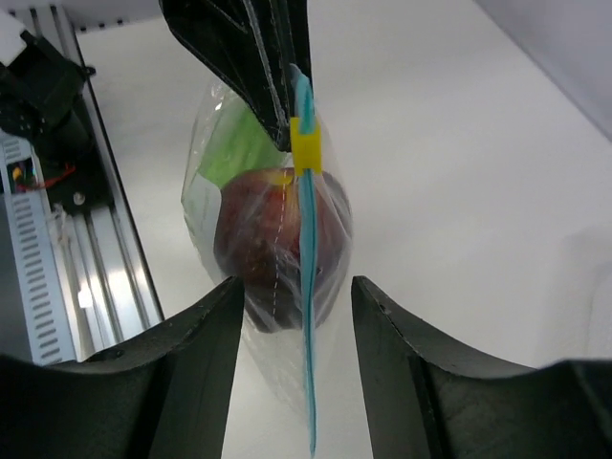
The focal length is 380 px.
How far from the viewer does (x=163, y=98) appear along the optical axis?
54.9 cm

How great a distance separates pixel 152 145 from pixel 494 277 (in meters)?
0.48

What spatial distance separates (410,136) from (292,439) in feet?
1.41

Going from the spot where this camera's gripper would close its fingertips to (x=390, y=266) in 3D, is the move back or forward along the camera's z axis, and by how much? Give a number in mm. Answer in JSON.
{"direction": "forward", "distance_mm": 312}

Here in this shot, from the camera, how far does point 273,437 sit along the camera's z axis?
0.37 metres

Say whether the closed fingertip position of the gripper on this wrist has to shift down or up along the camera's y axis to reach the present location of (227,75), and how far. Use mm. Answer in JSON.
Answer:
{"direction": "up", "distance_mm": 81}

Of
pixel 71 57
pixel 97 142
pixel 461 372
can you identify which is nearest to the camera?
pixel 461 372

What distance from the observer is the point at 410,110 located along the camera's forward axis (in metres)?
0.58

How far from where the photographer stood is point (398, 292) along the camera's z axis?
0.45 m

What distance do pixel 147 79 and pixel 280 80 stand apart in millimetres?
532

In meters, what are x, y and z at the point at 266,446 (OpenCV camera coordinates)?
(-0.039, 0.211, 0.367)

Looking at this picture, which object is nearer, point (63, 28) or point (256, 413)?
point (256, 413)

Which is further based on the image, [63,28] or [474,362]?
[63,28]

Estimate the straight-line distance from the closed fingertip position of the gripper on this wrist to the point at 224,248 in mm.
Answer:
39

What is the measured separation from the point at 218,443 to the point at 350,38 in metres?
0.67

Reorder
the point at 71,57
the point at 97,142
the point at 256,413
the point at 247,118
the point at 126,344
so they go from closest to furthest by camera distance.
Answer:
1. the point at 126,344
2. the point at 247,118
3. the point at 256,413
4. the point at 97,142
5. the point at 71,57

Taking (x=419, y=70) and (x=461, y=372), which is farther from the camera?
(x=419, y=70)

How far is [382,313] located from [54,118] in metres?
0.43

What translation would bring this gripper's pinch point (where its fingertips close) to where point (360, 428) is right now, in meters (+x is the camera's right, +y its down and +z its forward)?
(0.060, 0.181, 0.232)

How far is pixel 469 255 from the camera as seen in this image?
0.48 meters

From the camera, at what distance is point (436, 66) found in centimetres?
62.8

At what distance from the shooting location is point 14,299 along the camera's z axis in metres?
0.41

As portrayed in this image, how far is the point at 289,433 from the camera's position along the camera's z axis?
0.37 meters

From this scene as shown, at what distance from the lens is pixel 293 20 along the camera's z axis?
0.12m

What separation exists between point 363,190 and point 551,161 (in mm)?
300

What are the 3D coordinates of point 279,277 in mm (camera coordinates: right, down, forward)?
(-11, 19, 155)

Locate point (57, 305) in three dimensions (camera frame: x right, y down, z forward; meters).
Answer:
(-0.272, 0.080, 0.406)
